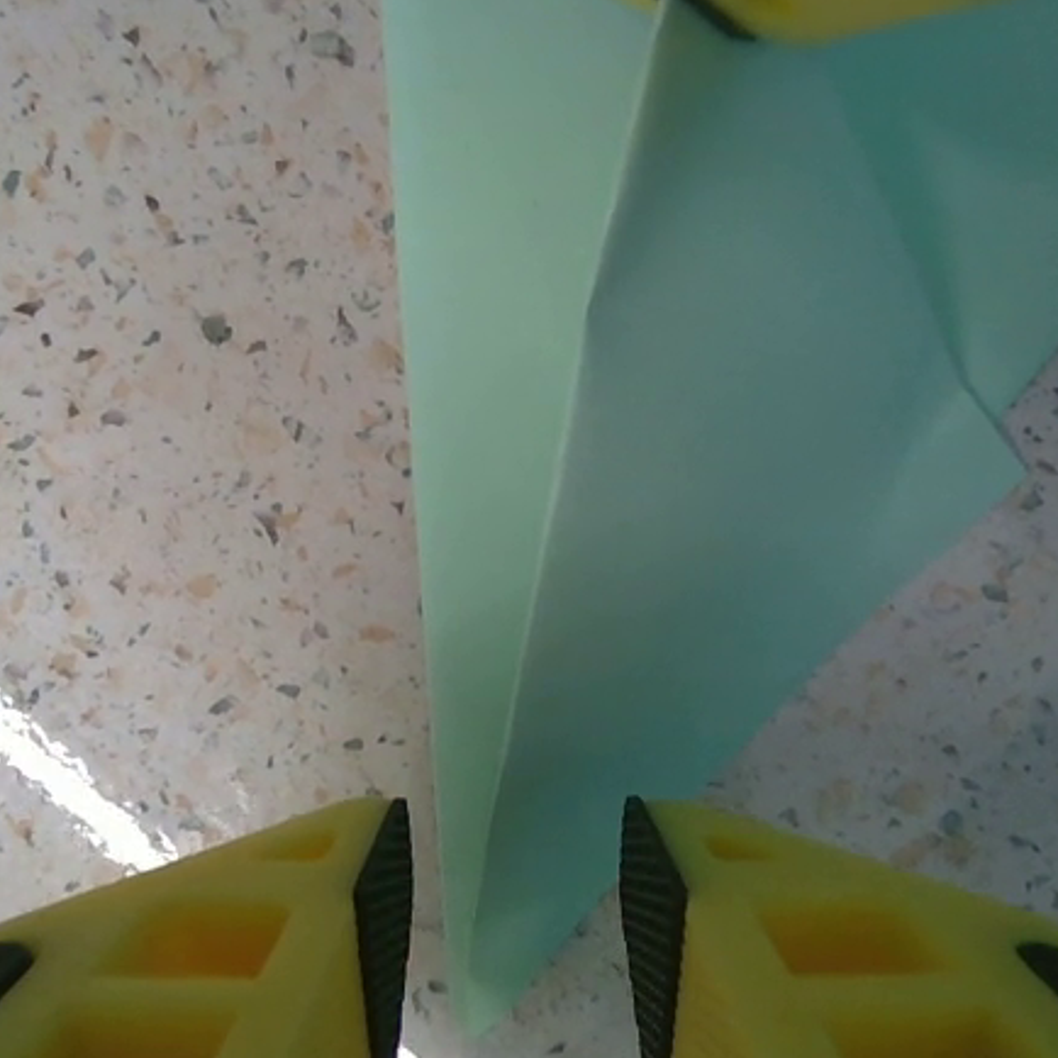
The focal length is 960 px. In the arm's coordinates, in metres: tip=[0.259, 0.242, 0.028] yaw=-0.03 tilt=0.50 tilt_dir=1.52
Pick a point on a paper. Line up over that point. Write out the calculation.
Paper: pixel (703, 427)
Where the gripper would land: (515, 791)
Error right in the picture: about 0.023 m
Error up in the picture: about 0.043 m
Picture right, in the arm's axes = (cos(yaw), sin(yaw)) = (cos(-0.03), sin(-0.03)) = (1.000, -0.030)
Picture up, in the arm's axes = (-sin(yaw), cos(yaw)) = (0.030, 1.000)
Move = error right * picture right + error up * picture up = 0.023 * (1.000, -0.030) + 0.043 * (0.030, 1.000) = (0.024, 0.042) m
Target = tip + move = (0.259, 0.242) + (0.024, 0.042) = (0.283, 0.284) m
Distance to move = sqrt(0.024^2 + 0.042^2) = 0.048 m
Already lined up (within 0.02 m)? 0.048 >= 0.02, so no
